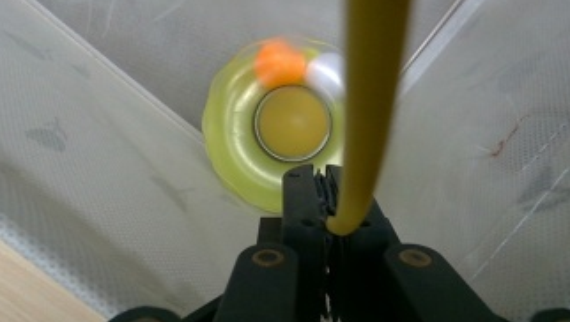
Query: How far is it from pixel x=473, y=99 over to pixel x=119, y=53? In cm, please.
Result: Approximately 20.8 cm.
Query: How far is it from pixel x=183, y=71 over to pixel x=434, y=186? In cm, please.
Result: Approximately 17.4 cm.
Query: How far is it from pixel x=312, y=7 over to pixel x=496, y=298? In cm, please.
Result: Approximately 20.8 cm.
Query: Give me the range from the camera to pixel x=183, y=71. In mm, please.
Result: Approximately 248 mm.
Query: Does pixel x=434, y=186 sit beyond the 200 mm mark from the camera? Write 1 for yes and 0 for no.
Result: 0
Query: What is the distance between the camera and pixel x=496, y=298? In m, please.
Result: Approximately 0.079 m.
